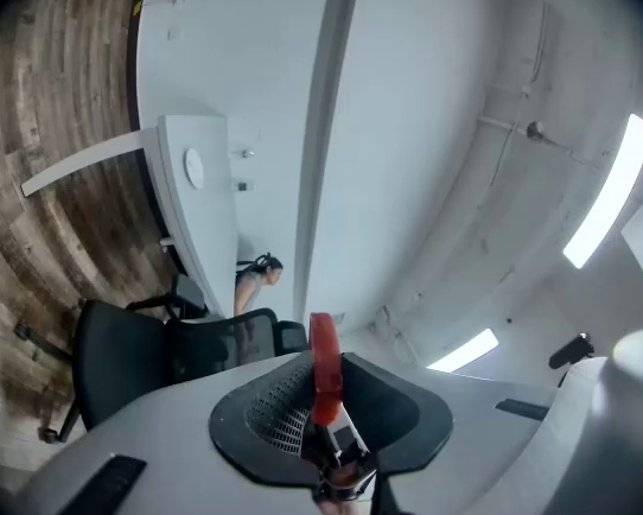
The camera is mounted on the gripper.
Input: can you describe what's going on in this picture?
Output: it's a wide, sideways view of a room with pale walls, bright ceiling lights and wood-look flooring. a dark gripper with a red piece in it is in front of a white table, and there's a black chair beside it. a person with dark hair is in the background.
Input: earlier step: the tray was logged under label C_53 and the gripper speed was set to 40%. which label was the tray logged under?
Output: label C_53
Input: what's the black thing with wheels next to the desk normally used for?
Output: it's an office chair, used for sitting at a desk.
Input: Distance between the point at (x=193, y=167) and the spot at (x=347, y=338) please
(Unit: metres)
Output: 3.54
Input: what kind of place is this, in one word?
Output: office
